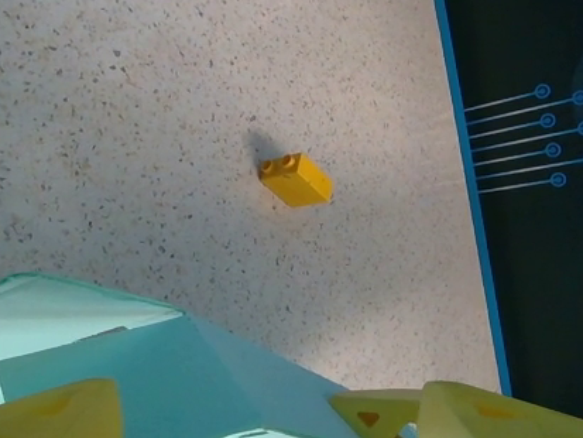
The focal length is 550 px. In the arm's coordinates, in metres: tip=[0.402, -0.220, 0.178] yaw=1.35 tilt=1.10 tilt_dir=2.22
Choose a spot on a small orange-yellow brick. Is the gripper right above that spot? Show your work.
Small orange-yellow brick: at (295, 180)
Where the gripper would land: (171, 400)
Offset right in the picture ≈ 0.196 m
Offset up in the picture ≈ 0.120 m
Picture right, in the arm's axes = (cos(yaw), sin(yaw)) = (cos(1.35), sin(1.35)) = (0.219, 0.976)
Picture up, in the arm's axes = (-sin(yaw), cos(yaw)) = (-0.976, 0.219)
Move = offset right × picture right + offset up × picture up = 0.196 × (0.219, 0.976) + 0.120 × (-0.976, 0.219) = (-0.074, 0.218) m
New position = tip + move = (0.402, -0.220) + (-0.074, 0.218) = (0.328, -0.002) m
Length of the move = √((-0.074)² + 0.218²) = 0.230 m
Lined up (within 0.02 m)? 0.230 ≥ 0.02, so no
